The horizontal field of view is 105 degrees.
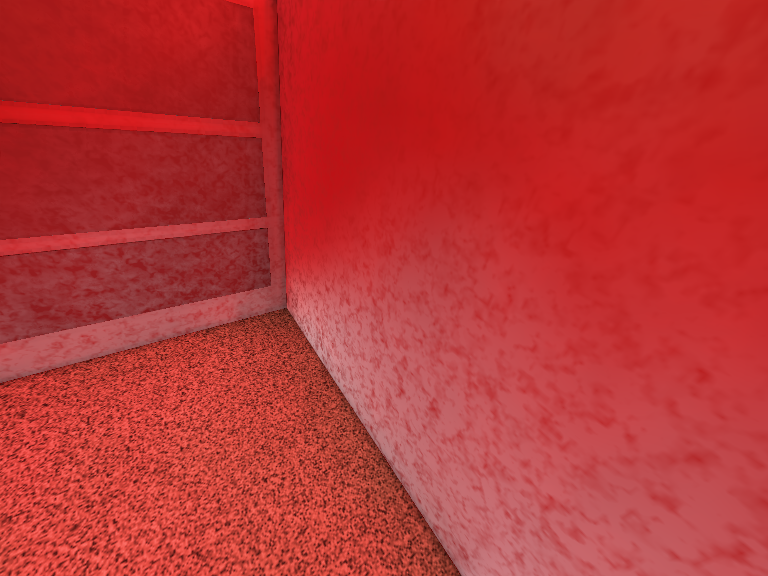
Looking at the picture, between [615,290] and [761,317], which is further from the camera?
[615,290]

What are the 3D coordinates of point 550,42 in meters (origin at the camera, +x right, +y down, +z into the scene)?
(0.252, -0.371, 0.446)

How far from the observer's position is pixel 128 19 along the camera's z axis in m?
0.927

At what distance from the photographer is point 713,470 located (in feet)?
1.329

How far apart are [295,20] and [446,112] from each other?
82.5 centimetres

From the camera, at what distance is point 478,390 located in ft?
2.374

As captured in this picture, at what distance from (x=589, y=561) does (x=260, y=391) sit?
1283 millimetres

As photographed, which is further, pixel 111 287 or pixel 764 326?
pixel 111 287

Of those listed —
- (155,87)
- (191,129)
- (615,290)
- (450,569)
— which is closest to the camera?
(615,290)

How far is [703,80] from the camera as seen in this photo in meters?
0.337

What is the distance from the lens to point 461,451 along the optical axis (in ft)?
2.713

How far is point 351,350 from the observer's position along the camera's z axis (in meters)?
1.265

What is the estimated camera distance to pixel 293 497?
1.071m

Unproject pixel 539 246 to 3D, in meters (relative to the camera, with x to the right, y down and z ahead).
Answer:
(0.277, -0.074, 0.527)

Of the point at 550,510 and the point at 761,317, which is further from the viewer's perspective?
the point at 550,510

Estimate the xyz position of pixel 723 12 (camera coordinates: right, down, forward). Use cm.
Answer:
(36.3, -29.5, 31.6)

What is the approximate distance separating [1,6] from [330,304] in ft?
4.148

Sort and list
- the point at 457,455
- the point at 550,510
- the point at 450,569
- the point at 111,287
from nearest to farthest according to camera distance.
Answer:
the point at 550,510 → the point at 457,455 → the point at 450,569 → the point at 111,287

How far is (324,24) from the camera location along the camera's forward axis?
2.949ft

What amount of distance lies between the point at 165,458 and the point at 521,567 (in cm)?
122.3

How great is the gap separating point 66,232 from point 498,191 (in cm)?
150.9

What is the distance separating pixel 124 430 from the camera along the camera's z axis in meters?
1.166

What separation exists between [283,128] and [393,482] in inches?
61.64
